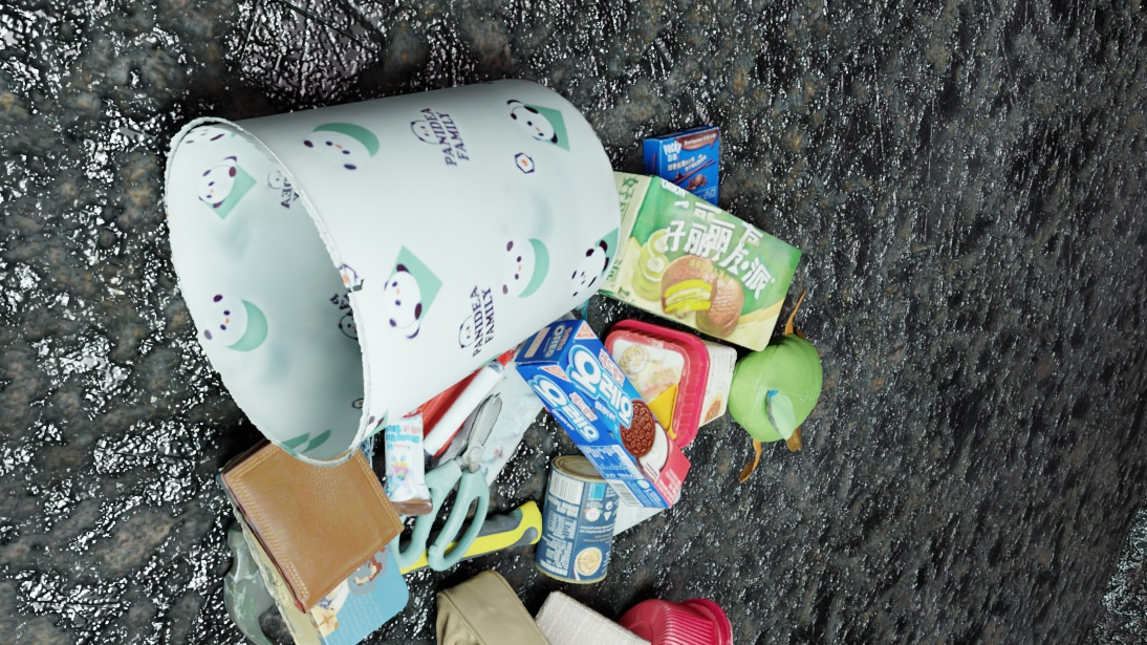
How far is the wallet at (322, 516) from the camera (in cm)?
70.3
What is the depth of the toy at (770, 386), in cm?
108.7
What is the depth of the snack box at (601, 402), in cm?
88.1
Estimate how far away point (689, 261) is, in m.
0.905
